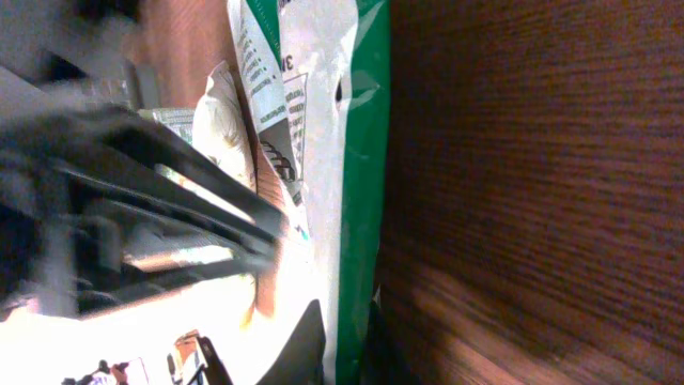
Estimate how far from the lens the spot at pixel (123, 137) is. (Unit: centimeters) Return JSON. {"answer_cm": 14.7}
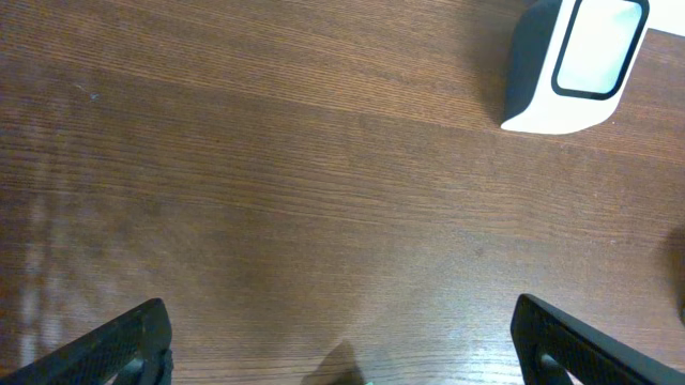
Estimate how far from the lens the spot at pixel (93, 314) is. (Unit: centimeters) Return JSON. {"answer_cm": 29.6}
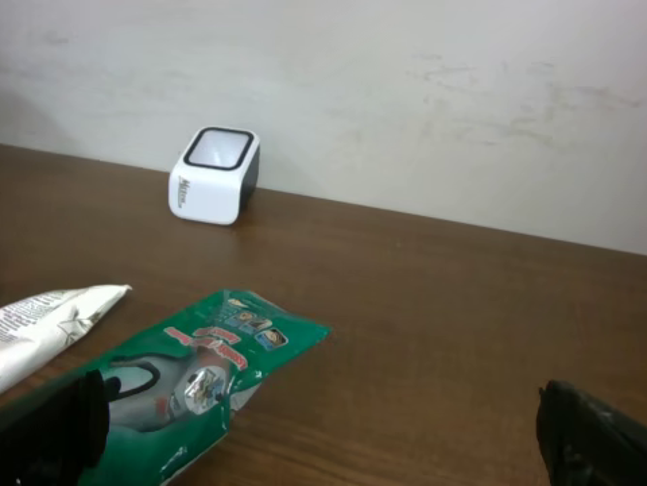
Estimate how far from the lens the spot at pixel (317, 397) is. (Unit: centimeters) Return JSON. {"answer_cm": 32.2}
